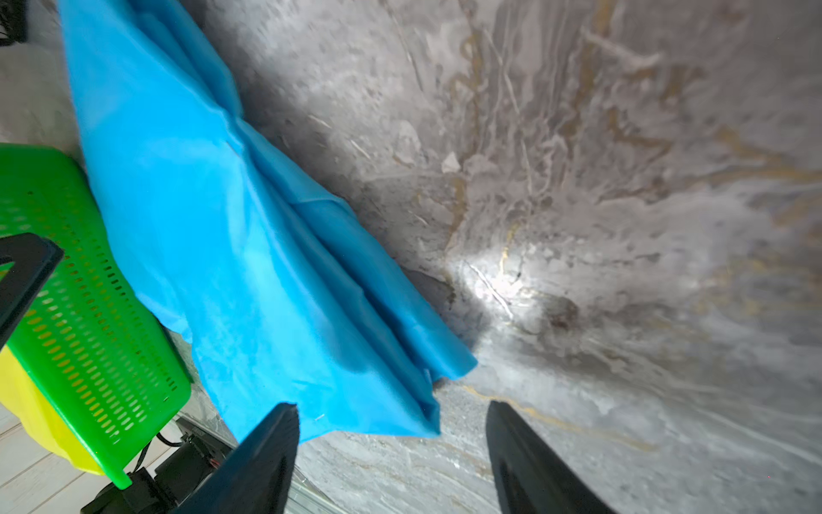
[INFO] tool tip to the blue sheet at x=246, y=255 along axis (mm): 47
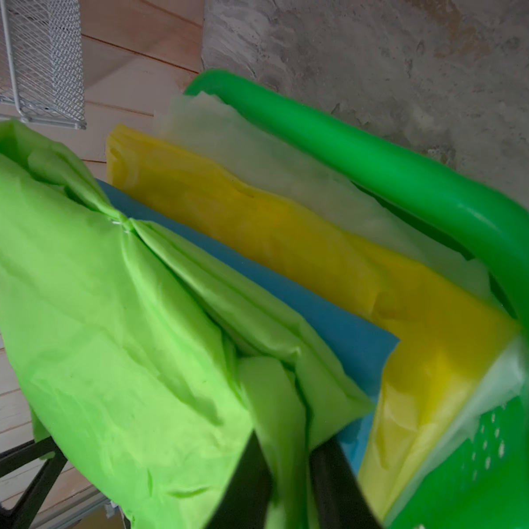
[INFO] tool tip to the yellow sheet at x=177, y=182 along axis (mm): 91
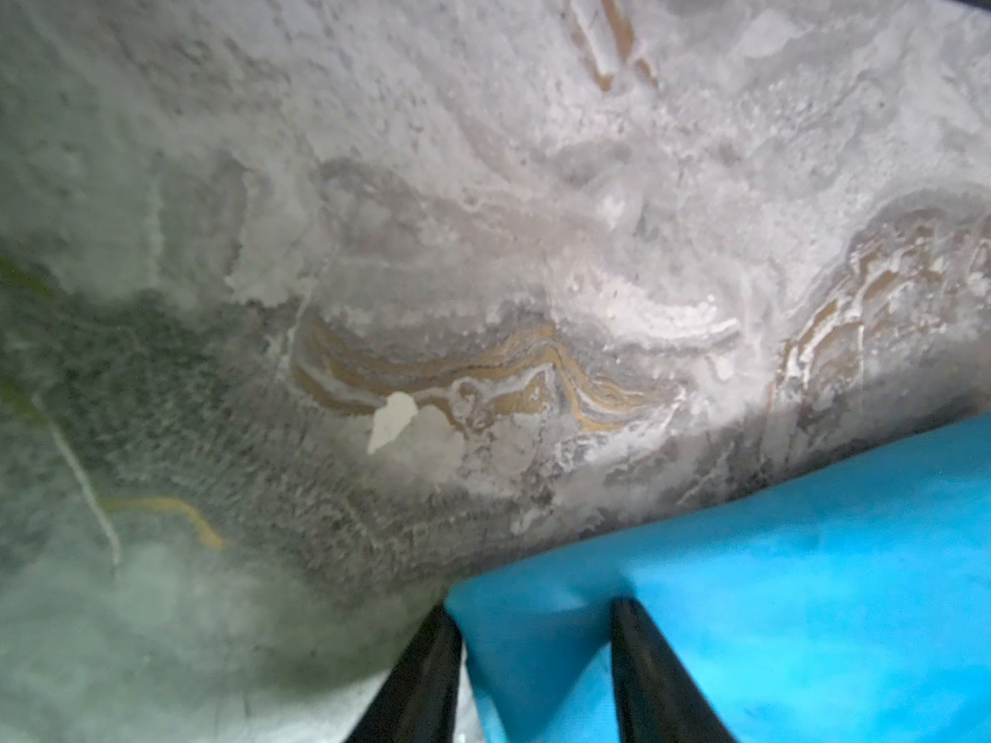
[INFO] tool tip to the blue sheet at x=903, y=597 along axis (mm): 17
